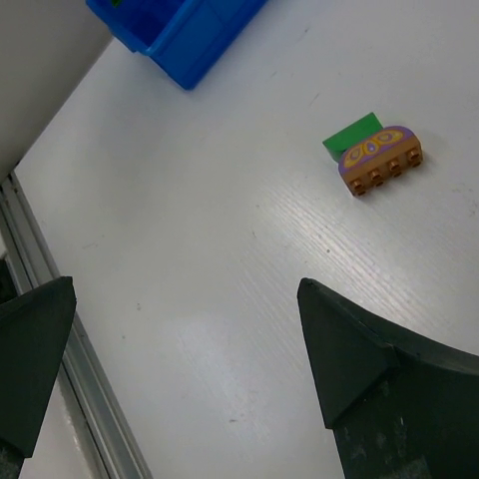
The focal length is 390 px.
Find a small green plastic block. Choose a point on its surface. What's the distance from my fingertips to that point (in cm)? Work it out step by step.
Where the fingertips would meet: pixel (184, 287), depth ≈ 14.9 cm
Small green plastic block: pixel (367, 125), depth ≈ 33.1 cm
Ahead = object depth − fingertip depth = 33.1 − 14.9 = 18.2 cm
Right of the fingertips ≈ 14.8 cm
Down from the fingertips ≈ -11.4 cm
Distance = √(ahead² + right² + down²) = √(18.2² + 14.8² + (-11.4)²) = 26.1 cm
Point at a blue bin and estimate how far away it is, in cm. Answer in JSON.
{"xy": [186, 35], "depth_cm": 44.1}
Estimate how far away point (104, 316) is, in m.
0.480
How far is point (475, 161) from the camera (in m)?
0.308
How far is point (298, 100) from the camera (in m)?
0.410
